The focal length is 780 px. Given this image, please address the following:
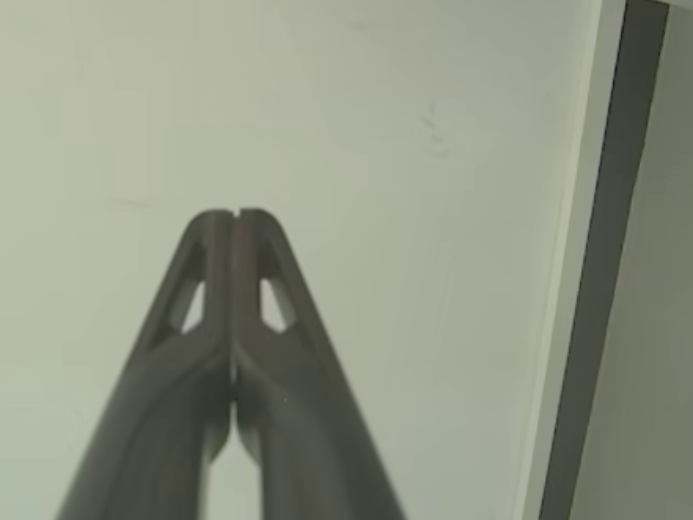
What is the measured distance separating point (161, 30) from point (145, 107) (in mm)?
64

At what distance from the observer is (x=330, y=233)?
2.286 ft

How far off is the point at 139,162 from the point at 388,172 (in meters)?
0.22

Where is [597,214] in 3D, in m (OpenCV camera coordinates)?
(0.233, -0.043, 0.739)

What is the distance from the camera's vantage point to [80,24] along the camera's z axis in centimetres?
56.0

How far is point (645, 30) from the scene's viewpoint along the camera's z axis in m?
0.65

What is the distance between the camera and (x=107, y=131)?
0.61 metres

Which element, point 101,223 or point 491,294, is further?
point 491,294

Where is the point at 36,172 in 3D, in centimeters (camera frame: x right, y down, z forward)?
(-25.7, -7.3, 61.1)

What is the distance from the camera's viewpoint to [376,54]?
0.62m

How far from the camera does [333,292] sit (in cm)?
72.6

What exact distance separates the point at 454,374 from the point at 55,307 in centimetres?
40.3

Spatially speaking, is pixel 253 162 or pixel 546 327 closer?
pixel 253 162

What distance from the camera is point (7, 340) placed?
2.240 ft

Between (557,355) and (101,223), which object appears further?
(557,355)

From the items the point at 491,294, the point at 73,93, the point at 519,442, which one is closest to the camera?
the point at 73,93

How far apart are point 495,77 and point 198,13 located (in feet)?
0.84

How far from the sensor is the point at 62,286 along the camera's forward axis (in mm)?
667

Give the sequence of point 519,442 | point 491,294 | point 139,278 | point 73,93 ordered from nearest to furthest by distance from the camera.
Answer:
point 73,93 < point 139,278 < point 491,294 < point 519,442

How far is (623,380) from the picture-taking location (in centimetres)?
79.6

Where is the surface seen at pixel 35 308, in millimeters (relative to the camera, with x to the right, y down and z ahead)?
(-282, 45, 672)

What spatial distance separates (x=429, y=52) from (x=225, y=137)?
183 millimetres

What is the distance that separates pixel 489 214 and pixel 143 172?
31.7 centimetres
